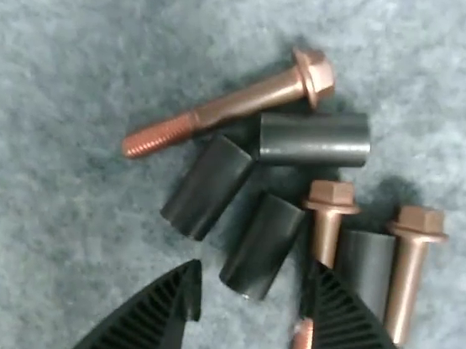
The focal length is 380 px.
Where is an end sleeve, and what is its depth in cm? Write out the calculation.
Position in the image: (316, 139)
Edge pixels: (259, 140), (369, 140)
Size in the image = 369 - 259 = 110 px
Actual size ≈ 3.3 cm
Distance from the camera = focal length × actual size / size in the image = 380 × 3.3 / 110 = 11.4 cm
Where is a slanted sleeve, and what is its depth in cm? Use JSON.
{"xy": [206, 185], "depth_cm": 12.1}
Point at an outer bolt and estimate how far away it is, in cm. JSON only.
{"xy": [229, 106], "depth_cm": 12.3}
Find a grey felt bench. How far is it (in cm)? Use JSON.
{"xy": [53, 101], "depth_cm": 13.7}
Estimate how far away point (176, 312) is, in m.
0.10
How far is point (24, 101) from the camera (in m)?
0.14
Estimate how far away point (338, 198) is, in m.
0.12
